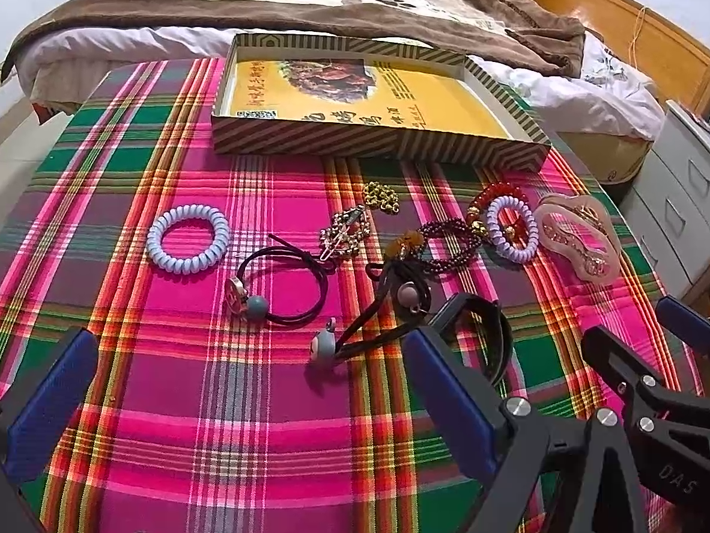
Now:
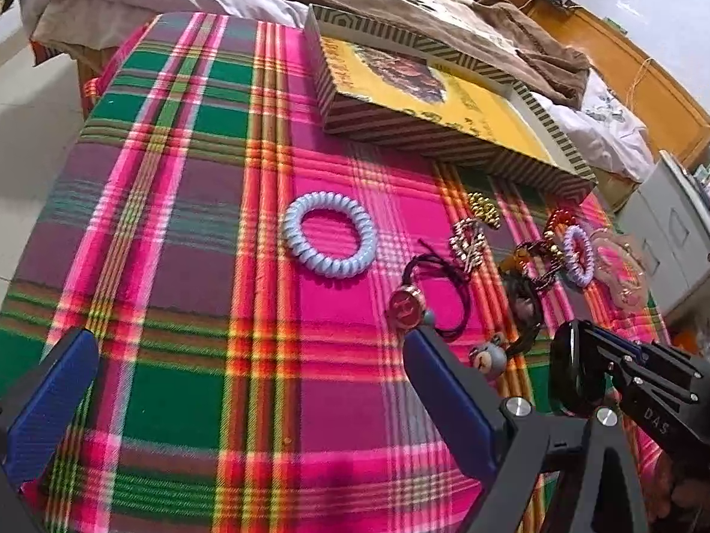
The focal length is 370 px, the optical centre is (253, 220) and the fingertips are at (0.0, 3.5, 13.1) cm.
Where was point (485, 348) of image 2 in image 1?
[319, 334]
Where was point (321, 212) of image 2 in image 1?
[188, 221]
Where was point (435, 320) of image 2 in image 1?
[269, 308]
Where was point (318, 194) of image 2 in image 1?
[182, 208]
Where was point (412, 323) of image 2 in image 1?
[239, 310]
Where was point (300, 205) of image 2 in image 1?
[164, 219]
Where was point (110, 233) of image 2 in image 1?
[31, 254]
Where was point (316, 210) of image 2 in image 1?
[183, 221]
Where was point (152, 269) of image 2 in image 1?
[51, 277]
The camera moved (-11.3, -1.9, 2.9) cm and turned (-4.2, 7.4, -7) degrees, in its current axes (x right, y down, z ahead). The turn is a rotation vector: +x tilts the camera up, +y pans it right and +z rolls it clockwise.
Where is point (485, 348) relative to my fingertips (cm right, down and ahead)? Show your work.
Match in image 1: (319, 334)
Lens distortion: too large to triangulate
Estimated depth: about 15.0 cm
Right of the camera: about 11.6 cm
Down from the camera: about 6.3 cm
From the fingertips = (right, down, depth) - fingertips = (11.6, 6.3, 15.0) - (0.0, 3.5, 13.1) = (11.6, 2.8, 1.9) cm
Between the fingers? no
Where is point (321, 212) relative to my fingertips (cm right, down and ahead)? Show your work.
Match in image 1: (188, 221)
Lens distortion: small
Without the rotation = (188, 221) rotated by (4.2, -7.4, 7) degrees = (139, 182)
Disparity in x = 139 - 321 = -182 px
Pixels from centre = 139 - 253 = -114 px
Depth = (focal length * move right - pixels from centre * move ahead) / disparity = (370 * (-11.3) - (-114) * 2.9) / (-182) = (-4181 - (-330.6)) / (-182) = -3850.4 / (-182) = 21.2 cm
Right of the camera = (x - centre x) * depth / focal length = (321 - 253) * 21.2 / 370 = 3.9 cm
Down from the camera = (y - centre y) * depth / focal length = (212 - 220) * 21.2 / 370 = -0.5 cm
From the fingertips = (right, down, depth) - fingertips = (3.9, -0.5, 21.2) - (0.0, 3.5, 13.1) = (3.9, -4.0, 8.1) cm
Between the fingers? no
